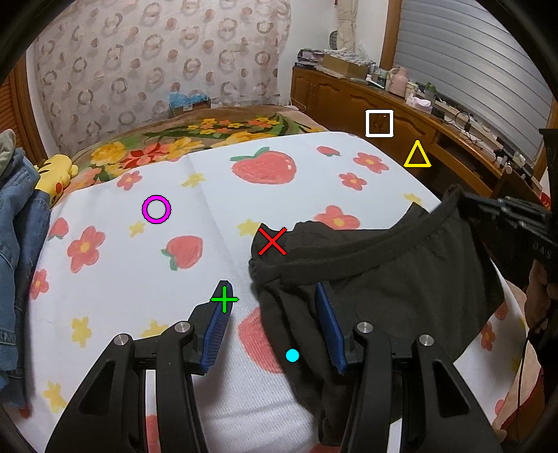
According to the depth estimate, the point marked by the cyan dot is 0.112 m from the camera.
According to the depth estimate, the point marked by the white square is 1.100 m from the camera.
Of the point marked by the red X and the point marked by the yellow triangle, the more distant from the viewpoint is the point marked by the yellow triangle.
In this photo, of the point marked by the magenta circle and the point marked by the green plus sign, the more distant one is the point marked by the magenta circle.
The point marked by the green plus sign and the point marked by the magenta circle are 0.135 m apart.
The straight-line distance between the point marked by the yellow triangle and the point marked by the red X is 1.220 m.
